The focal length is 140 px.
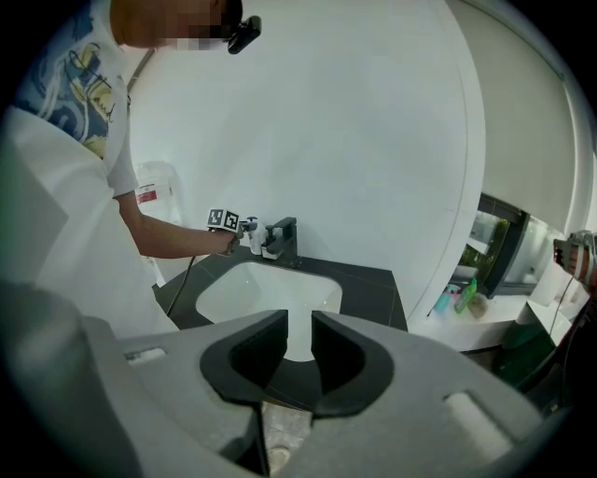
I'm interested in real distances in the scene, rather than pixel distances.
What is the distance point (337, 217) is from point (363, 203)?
0.10 meters

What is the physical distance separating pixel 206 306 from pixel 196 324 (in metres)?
0.07

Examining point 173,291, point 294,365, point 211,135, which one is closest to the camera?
point 294,365

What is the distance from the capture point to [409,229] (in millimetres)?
421

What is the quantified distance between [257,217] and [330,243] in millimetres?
332

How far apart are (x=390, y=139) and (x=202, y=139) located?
800 mm

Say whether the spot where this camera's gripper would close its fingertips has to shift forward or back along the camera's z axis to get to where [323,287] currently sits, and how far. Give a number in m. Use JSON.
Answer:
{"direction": "forward", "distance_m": 0.378}

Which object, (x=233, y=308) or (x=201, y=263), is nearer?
(x=233, y=308)

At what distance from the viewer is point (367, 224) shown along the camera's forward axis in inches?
18.46

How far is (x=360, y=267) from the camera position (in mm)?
522

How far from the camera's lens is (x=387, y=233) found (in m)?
0.46

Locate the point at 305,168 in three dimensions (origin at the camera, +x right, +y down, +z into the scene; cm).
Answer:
(1.7, -24.7, 46.3)

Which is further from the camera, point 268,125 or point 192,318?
point 268,125

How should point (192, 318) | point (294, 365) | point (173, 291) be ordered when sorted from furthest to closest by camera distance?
point (173, 291), point (192, 318), point (294, 365)

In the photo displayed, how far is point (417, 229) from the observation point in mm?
411

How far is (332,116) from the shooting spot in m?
0.37

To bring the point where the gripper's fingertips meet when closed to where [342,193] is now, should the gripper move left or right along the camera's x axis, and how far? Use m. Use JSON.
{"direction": "right", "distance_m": 0.150}

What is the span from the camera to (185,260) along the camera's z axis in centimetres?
81.1

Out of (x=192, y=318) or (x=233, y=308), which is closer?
(x=192, y=318)

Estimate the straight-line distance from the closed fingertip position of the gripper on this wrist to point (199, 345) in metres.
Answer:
0.07

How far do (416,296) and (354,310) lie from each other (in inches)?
15.67

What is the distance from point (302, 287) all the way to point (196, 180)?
2.538ft

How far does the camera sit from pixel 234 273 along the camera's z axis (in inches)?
20.24

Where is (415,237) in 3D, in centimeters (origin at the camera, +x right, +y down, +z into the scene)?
(41.0, -0.5, 42.3)

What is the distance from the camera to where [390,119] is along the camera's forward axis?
1.032ft

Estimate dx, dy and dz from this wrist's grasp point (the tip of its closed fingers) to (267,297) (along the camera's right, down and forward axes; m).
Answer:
(-0.126, 0.179, 0.425)

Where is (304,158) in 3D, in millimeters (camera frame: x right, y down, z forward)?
(13, -280, 450)
